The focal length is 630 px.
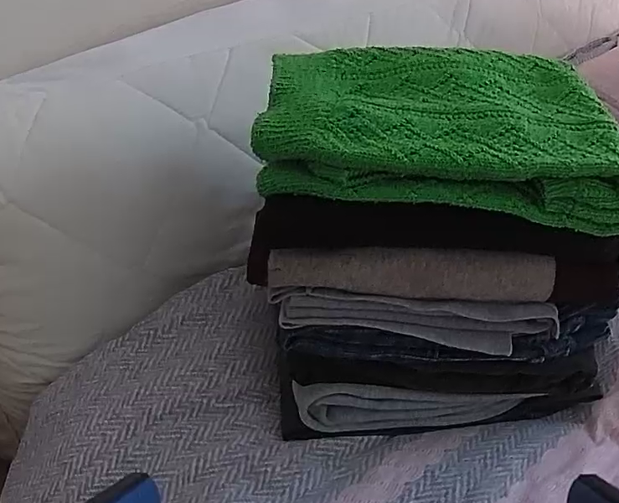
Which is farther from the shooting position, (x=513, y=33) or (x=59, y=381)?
(x=513, y=33)

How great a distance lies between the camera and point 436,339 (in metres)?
0.480

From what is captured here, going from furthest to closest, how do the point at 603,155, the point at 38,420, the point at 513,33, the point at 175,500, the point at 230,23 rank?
the point at 513,33 > the point at 230,23 > the point at 38,420 > the point at 175,500 > the point at 603,155

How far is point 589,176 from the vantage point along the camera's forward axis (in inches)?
16.42

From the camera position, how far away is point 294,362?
0.522 metres

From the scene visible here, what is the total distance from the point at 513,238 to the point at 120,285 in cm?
39.6

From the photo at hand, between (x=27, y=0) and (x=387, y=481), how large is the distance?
0.636m

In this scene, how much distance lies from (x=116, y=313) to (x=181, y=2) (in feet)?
1.344

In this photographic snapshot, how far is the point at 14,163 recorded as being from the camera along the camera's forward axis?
1.799 feet

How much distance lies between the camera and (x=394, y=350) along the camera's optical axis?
0.502 m

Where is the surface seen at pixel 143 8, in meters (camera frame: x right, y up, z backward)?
(-0.212, 0.310, -0.731)

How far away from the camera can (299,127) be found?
45.0 cm

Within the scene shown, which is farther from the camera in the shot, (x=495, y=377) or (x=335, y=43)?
(x=335, y=43)

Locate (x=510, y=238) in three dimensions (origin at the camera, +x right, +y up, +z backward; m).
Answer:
(0.149, 0.012, -0.450)

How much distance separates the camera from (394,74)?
50.9 centimetres

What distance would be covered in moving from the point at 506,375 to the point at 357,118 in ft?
0.846

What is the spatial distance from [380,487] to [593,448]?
0.220 m

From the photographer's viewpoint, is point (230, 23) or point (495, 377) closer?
point (495, 377)

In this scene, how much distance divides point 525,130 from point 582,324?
0.181 m

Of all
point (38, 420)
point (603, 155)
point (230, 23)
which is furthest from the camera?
point (230, 23)

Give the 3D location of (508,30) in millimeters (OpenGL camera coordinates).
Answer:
(315, 370, -944)

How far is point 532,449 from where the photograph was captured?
53.6cm

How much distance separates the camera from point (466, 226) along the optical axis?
0.450 meters
